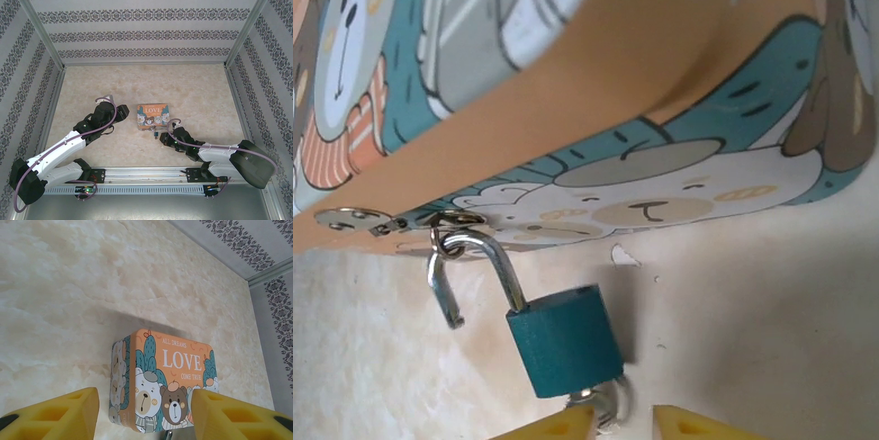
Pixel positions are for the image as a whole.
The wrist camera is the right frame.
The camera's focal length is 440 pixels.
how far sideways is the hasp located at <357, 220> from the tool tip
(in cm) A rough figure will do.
Left 5 cm.
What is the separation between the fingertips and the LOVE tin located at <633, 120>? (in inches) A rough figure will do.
3 in.
